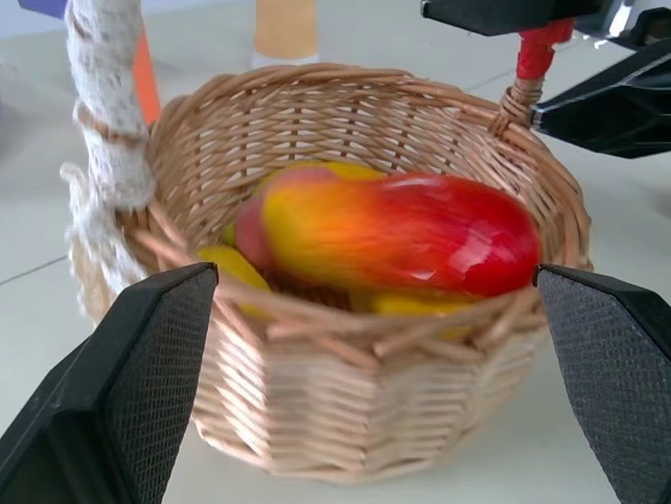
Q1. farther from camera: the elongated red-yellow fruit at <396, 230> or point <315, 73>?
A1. Point <315, 73>

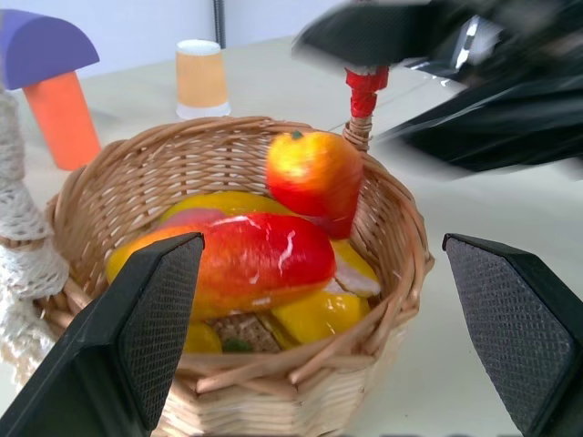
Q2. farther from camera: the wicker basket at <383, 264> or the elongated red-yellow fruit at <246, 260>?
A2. The wicker basket

